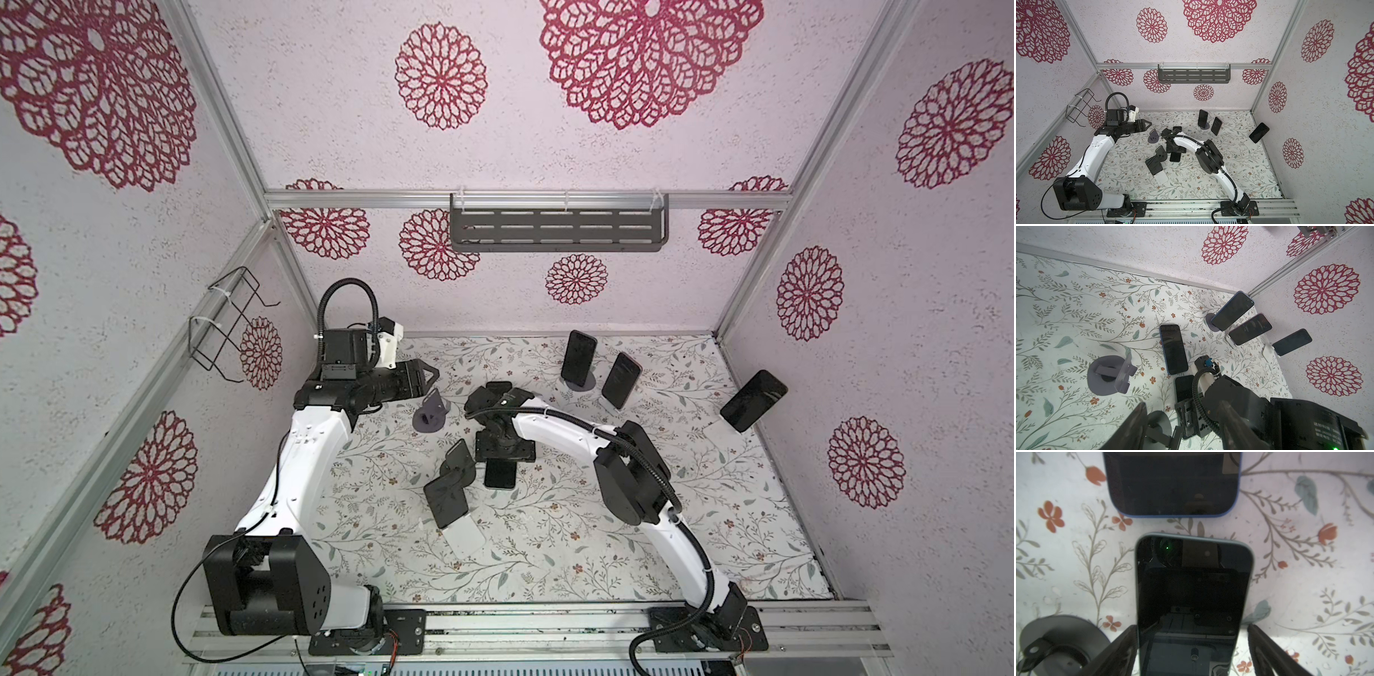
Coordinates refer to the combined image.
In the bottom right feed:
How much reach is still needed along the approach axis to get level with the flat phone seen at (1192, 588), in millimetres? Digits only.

7

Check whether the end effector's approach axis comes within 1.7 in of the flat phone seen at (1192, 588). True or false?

true

